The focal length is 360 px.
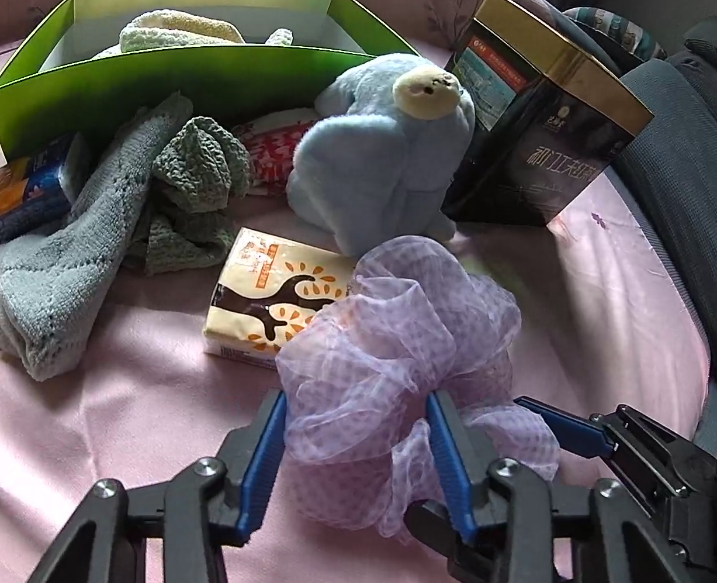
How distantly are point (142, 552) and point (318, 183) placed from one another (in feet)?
0.458

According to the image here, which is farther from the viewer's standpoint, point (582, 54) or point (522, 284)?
point (522, 284)

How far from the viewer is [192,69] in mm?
142

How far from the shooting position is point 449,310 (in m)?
0.122

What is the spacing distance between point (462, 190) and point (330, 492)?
191 mm

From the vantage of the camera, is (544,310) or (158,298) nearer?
(158,298)

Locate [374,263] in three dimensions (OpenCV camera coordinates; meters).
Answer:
(0.006, -0.010, 0.129)

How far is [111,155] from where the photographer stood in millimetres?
126

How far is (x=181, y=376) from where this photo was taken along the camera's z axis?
12.6 centimetres

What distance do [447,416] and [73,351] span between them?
0.137 metres

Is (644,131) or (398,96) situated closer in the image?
(398,96)

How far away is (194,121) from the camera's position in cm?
13.0

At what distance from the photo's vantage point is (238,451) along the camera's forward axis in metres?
0.082

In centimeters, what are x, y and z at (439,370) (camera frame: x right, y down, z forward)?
(2.7, 2.6, 11.3)

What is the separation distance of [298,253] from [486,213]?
0.151 m

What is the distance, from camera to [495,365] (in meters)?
0.127

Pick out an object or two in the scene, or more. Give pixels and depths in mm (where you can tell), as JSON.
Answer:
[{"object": "lilac mesh scrunchie", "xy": [398, 347]}, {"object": "pink sheet", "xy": [70, 452], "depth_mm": 93}]

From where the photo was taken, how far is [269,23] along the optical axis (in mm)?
285
